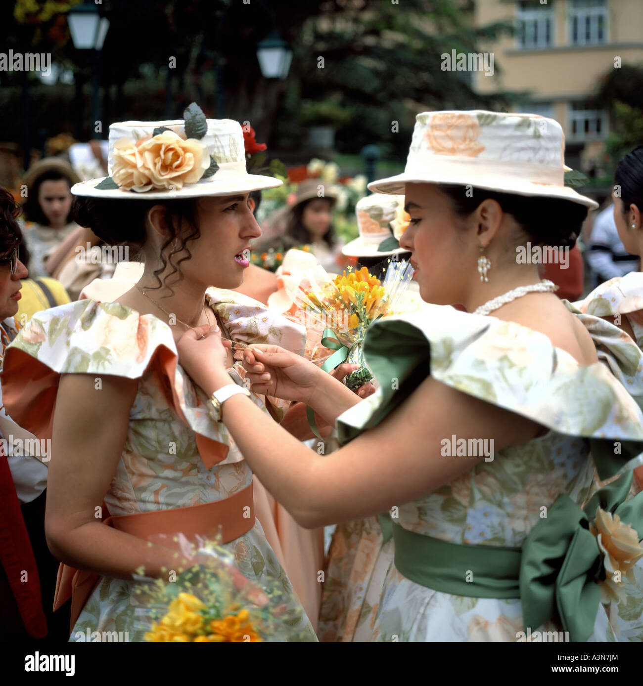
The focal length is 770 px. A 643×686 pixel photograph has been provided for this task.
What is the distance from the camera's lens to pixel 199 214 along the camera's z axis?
6.73 ft

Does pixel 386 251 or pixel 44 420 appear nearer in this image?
pixel 44 420

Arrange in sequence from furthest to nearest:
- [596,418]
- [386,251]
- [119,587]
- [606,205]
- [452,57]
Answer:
[452,57] → [606,205] → [386,251] → [119,587] → [596,418]

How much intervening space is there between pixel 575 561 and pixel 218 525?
90cm

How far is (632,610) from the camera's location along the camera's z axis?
192 centimetres

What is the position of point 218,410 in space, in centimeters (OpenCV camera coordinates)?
(-24, 16, 182)

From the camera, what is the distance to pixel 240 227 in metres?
2.10

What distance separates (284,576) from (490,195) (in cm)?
125

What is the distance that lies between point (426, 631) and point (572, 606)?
0.33 meters

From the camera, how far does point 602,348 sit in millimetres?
2068

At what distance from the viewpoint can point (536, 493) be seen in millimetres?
1725

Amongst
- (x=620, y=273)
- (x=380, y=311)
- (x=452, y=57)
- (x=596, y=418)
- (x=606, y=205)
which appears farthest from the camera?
(x=452, y=57)

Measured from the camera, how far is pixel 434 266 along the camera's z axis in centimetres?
180

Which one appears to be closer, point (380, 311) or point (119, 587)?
point (119, 587)

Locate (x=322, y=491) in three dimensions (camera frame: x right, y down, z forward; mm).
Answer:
(2, 311, 1605)

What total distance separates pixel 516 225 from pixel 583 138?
31.3 meters

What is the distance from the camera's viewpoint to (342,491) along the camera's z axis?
1.60 metres

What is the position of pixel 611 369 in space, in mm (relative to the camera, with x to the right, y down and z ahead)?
(782, 73, 2074)

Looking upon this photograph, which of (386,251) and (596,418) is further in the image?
(386,251)

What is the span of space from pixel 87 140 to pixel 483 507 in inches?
395

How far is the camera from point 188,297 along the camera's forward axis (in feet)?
7.15

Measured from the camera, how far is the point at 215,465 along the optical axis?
206cm

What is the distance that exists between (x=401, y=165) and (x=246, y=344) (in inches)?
836
